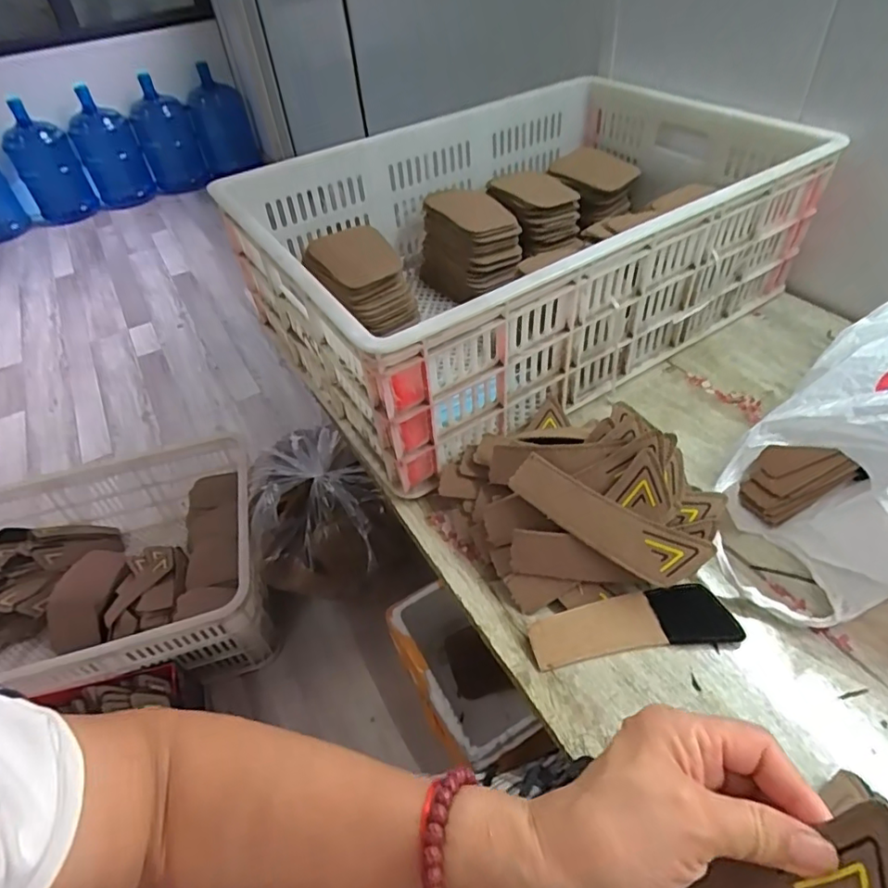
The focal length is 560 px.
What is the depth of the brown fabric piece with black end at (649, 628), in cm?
42.3
